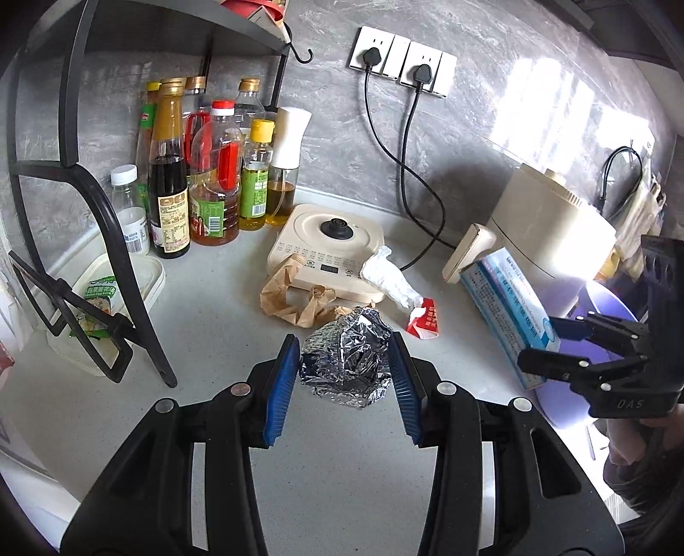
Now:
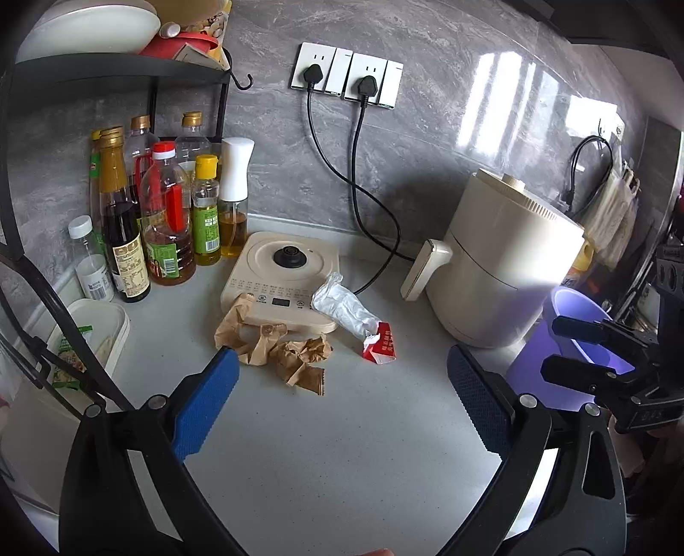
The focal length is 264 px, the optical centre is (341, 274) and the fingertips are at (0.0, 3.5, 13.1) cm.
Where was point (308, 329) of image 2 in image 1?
[356, 297]
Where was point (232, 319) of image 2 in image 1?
[280, 280]
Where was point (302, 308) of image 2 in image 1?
[350, 276]
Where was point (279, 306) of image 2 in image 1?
[327, 272]
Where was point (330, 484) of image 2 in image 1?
[372, 456]
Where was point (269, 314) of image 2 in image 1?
[317, 279]
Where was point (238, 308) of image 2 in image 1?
[288, 268]
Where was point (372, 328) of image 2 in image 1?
[416, 303]
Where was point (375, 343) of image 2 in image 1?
[420, 317]
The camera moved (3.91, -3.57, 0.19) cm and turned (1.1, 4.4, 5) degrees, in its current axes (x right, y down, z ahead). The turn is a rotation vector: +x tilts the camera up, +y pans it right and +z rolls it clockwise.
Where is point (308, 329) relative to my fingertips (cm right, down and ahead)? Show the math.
In image 1: (356, 297)
Lens distortion: small
Corrected for the turn = (356, 297) rotated by (-1.1, -4.4, -5) degrees = (338, 302)
Shift in x = 338 - 308 = 30 px
Pixels from centre = 338 - 341 = -3 px
Depth = (focal length * move right - pixels from centre * move ahead) / shift = (264 * 3.91 - (-3) * 0.19) / 30 = (1032.24 - (-0.57)) / 30 = 1032.81 / 30 = 34.4 cm
Right of the camera ~ -4.3 cm
Down from the camera ~ 7.4 cm
From the fingertips = (right, down, depth) - fingertips = (-4.3, 7.4, 34.4) - (0.0, 3.5, 13.1) = (-4.3, 3.9, 21.3) cm
If I closed now, would that point be between the fingertips? no
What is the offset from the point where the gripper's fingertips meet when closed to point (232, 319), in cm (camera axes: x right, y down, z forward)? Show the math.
In image 1: (280, 280)
Lens distortion: too large to triangulate
Depth ~ 30.5 cm
Right of the camera ~ -13.5 cm
Down from the camera ~ 5.6 cm
From the fingertips = (right, down, depth) - fingertips = (-13.5, 5.6, 30.5) - (0.0, 3.5, 13.1) = (-13.5, 2.1, 17.4) cm
If I closed now, would that point be between the fingertips? no
